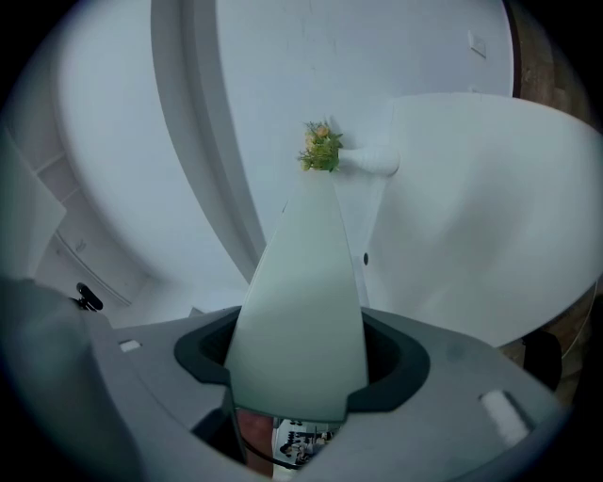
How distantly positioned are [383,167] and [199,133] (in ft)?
2.361

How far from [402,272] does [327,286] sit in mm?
423

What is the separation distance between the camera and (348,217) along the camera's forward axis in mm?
681

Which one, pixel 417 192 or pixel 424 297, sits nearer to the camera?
pixel 424 297

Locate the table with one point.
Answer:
(470, 216)

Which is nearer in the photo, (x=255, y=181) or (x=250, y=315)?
(x=250, y=315)

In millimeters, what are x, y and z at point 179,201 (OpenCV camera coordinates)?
(-525, -159, 493)

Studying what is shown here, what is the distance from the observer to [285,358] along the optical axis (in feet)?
0.215

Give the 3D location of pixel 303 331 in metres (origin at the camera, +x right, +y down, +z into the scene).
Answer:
(0.002, 0.057, 0.077)

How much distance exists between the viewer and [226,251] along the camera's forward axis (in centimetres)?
69.7

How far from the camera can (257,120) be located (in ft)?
1.349

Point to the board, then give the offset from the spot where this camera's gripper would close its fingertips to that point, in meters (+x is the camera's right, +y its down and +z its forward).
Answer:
(303,282), offset (0.009, -0.020, -0.004)

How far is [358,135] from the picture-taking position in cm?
41.8

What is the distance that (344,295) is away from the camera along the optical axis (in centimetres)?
9.6

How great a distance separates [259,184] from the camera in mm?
598

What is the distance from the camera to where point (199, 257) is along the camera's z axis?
2.566 ft

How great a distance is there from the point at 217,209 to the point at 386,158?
723mm

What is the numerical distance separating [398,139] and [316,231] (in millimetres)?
499

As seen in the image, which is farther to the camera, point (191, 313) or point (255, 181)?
point (191, 313)
